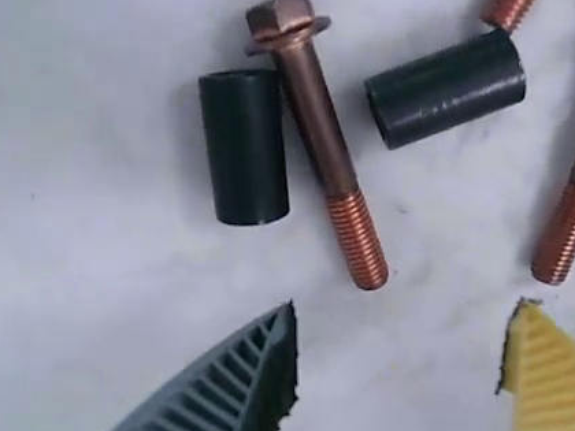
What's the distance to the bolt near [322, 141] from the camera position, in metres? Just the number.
0.146
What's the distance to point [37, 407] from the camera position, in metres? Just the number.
0.173
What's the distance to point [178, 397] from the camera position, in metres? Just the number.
0.101
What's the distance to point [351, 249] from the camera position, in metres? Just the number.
0.157
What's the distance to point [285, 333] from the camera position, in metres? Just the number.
0.117
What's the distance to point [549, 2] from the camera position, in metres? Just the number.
0.149
